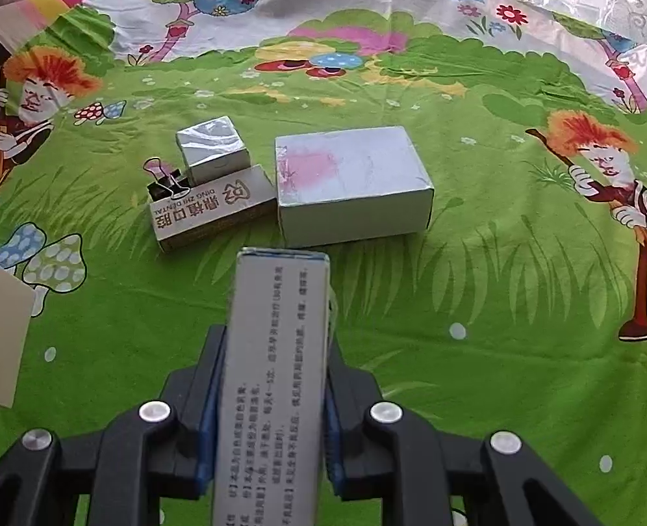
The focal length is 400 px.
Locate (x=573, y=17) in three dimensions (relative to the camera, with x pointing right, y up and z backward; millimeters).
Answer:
(378, 337, -413)

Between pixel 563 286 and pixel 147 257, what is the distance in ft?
0.870

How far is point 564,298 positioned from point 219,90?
34.4 centimetres

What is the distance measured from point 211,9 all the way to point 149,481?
1.872 ft

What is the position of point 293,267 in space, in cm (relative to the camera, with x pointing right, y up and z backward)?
(-0.7, -0.1, -9.9)

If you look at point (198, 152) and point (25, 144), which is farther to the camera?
point (25, 144)

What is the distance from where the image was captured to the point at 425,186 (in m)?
0.216

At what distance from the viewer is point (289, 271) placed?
0.099 meters

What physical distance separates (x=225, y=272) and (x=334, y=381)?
153 millimetres

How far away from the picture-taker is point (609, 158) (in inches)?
11.84

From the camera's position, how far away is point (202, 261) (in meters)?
0.233

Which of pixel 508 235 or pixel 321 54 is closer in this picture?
pixel 508 235

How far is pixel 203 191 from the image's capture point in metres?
0.241

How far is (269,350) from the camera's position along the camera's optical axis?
0.295 ft

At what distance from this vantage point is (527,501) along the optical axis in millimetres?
53

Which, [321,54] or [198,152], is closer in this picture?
[198,152]

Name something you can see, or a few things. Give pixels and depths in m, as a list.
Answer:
- narrow white printed box (275,393): 0.086 m
- green cartoon cloth (461,282): 0.224 m
- black binder clip (165,185): 0.249 m
- small silver cube (213,148): 0.245 m
- large silver box (350,190): 0.217 m
- beige dental box (212,213): 0.235 m

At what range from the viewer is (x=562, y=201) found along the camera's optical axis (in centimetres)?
26.6
